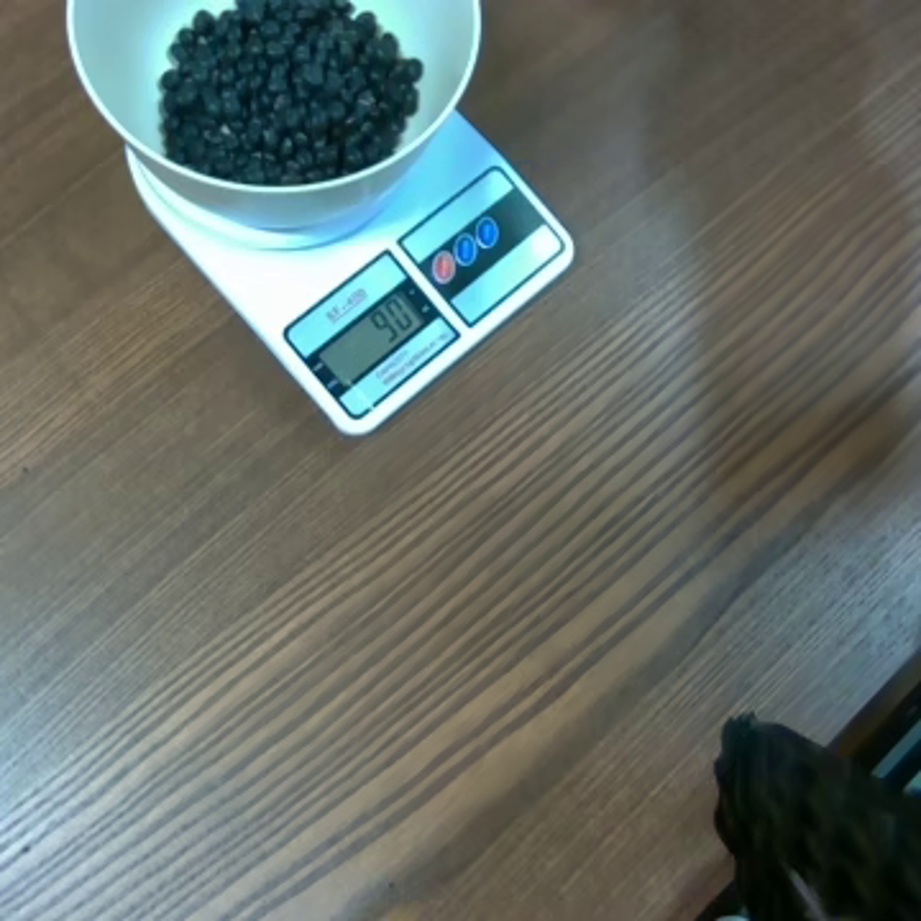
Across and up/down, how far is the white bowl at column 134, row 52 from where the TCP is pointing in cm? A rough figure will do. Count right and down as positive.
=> (-10, -7)
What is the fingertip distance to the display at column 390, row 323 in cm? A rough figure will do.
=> 32
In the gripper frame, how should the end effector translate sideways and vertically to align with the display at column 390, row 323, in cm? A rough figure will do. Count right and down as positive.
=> (2, 4)
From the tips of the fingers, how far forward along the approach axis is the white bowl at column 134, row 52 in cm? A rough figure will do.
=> 35
